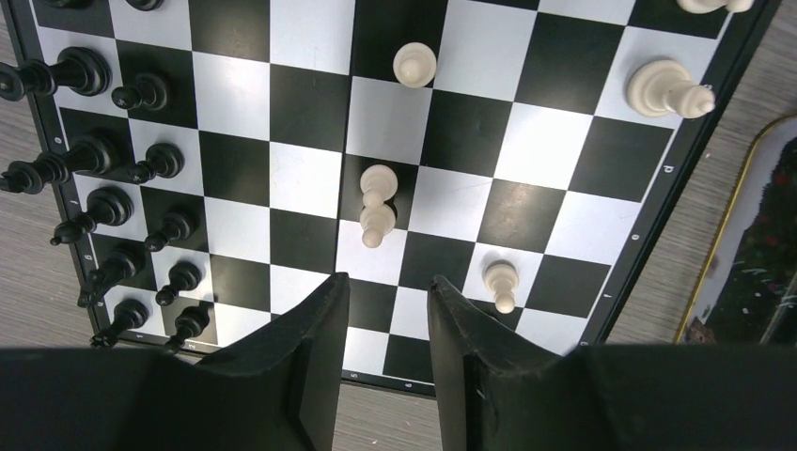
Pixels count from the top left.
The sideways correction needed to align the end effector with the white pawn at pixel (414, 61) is 0.4 inches right.
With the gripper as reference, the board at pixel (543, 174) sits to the right.
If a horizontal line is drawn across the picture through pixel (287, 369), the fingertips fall above it.
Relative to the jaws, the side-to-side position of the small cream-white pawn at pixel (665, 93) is 3.7 inches right.
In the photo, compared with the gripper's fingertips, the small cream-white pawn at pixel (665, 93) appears higher.
